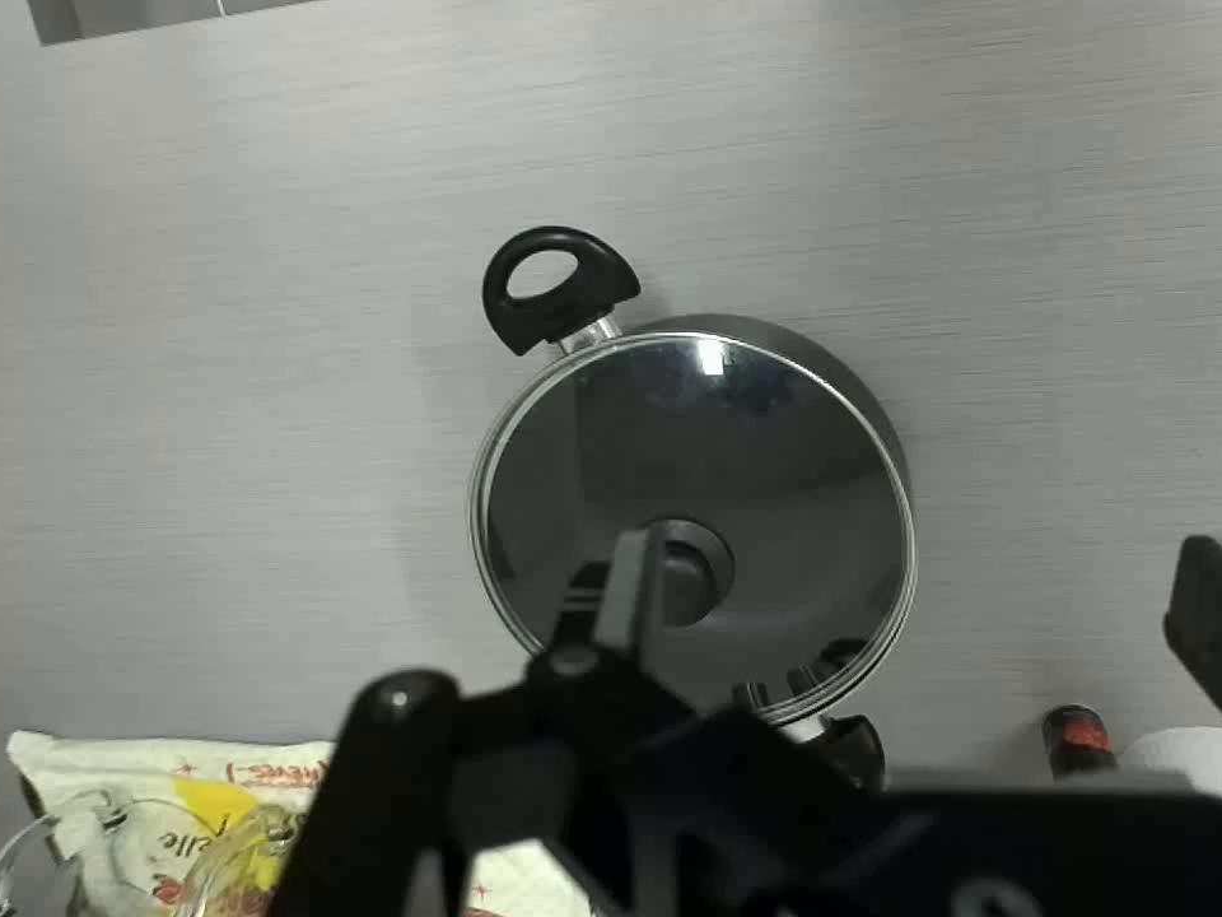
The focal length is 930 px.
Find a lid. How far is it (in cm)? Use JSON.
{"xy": [677, 431], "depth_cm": 50.4}
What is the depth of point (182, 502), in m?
0.69
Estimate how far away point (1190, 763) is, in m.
0.62
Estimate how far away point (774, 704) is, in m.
0.56
